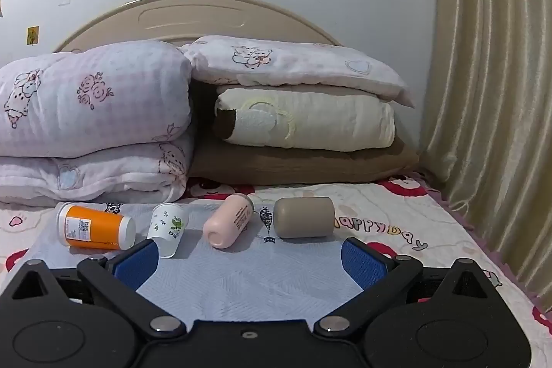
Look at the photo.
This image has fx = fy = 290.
A person stands in front of the camera, facing it. Which of their hands, right or left, is nearer to the headboard at pixel (192, 18)?
A) left B) right
B)

To slide the pink cup at pixel (228, 221) until it touches the orange cup at pixel (96, 227), which way, right or left, must the pink cup at pixel (228, 221) be pushed as seen in the image?
A) left B) right
A)

Going sideways from the right border of the picture to the taupe cup at pixel (305, 217), would the path cross the orange cup at pixel (96, 227)'s horizontal position?
A) no B) yes
A)

